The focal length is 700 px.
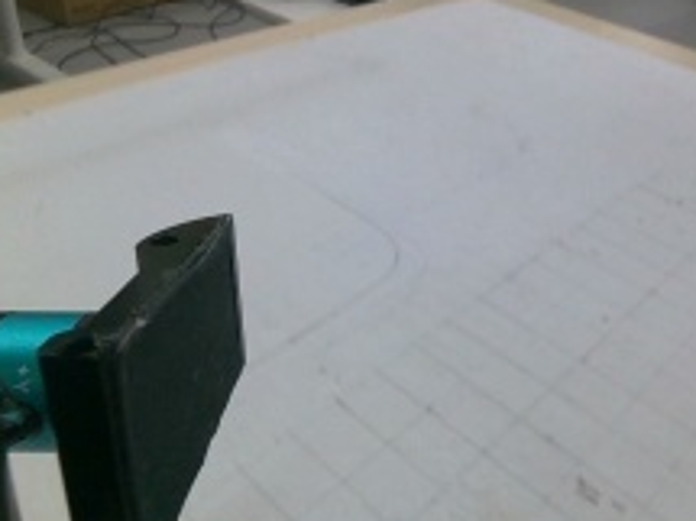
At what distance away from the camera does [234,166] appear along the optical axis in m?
0.357

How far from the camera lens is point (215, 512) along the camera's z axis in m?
0.205

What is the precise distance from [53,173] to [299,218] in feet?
0.399

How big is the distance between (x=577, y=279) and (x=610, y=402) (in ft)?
0.225

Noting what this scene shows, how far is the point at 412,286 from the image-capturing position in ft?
0.939

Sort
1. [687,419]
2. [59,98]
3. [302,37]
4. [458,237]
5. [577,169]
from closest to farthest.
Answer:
[687,419] → [458,237] → [577,169] → [59,98] → [302,37]

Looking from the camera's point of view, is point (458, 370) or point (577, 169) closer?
point (458, 370)

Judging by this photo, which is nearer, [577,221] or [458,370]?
[458,370]

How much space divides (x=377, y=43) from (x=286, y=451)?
1.168 feet

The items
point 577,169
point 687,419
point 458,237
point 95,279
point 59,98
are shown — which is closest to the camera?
point 687,419

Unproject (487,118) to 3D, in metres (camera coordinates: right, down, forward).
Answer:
(0.085, -0.086, 0.415)

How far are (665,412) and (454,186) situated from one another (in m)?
0.156

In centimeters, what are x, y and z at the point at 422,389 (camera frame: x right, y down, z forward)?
(2.6, 4.4, 24.2)

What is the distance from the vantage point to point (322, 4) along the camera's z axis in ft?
7.789

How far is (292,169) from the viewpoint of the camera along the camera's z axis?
355 millimetres

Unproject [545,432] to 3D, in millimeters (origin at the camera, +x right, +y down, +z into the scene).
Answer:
(66, 57, 229)

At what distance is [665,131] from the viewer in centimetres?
41.6

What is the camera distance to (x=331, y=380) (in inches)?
9.65

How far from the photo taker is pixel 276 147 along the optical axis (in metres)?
0.373

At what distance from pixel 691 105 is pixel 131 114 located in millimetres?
358

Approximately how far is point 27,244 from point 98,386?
25.7 cm

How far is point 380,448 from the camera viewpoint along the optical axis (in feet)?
0.734

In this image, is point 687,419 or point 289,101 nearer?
point 687,419
